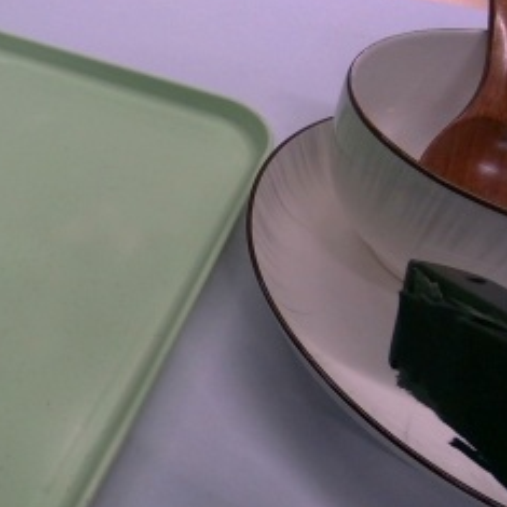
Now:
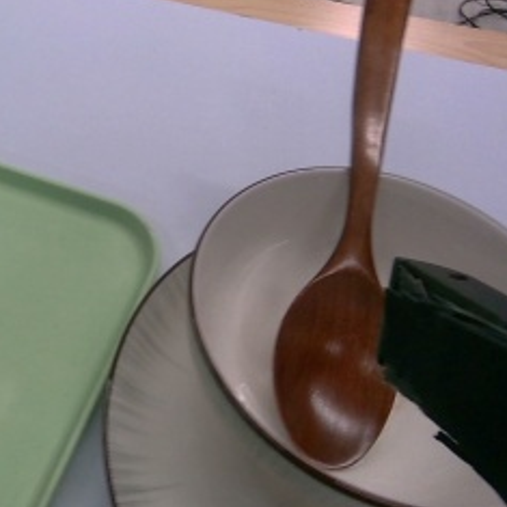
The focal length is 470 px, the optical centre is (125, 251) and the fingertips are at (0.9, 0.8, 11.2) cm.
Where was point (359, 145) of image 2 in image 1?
[499, 9]
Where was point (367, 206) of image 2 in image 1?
out of view
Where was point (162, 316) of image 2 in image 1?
[288, 174]
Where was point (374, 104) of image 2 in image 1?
out of view
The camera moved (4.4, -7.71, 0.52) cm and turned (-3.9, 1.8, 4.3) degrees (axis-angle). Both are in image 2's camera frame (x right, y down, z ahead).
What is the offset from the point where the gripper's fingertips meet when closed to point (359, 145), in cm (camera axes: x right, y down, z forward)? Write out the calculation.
In image 1: (499, 9)
Lens distortion: small
Corrected for the turn = (499, 9) rotated by (3.9, -1.8, -4.3) degrees = (469, -54)
Disparity in y = -54 - 145 = -199 px
Pixels from centre = -54 - 251 = -305 px
Depth = (focal length · move down - pixels from centre · move ahead) / disparity = (470 · (-7.71) - (-305) · 0.52) / (-199) = (-3623.7 - (-158.6)) / (-199) = -3465.1 / (-199) = 17.4 cm
Right of the camera = (x - centre x) · depth / focal length = (359 - 125) · 17.4 / 470 = 8.7 cm
Down from the camera = (y - centre y) · depth / focal length = (145 - 251) · 17.4 / 470 = -3.9 cm
Offset = (right, down, depth) - fingertips = (8.7, -3.9, 17.4) - (0.9, 0.8, 11.2) = (7.8, -4.7, 6.2) cm
Between the fingers? no
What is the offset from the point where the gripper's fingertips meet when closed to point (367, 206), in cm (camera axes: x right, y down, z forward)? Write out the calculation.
In image 1: out of view, so can't triangulate
Depth by eye ≈ 16.5 cm
Right of the camera = (x - centre x) · depth / focal length = (367 - 125) · 16.5 / 470 = 8.5 cm
Down from the camera = (y - centre y) · depth / focal length = (206 - 251) · 16.5 / 470 = -1.6 cm
Offset = (right, down, depth) - fingertips = (8.5, -1.6, 16.5) - (0.9, 0.8, 11.2) = (7.6, -2.4, 5.3) cm
Between the fingers? no
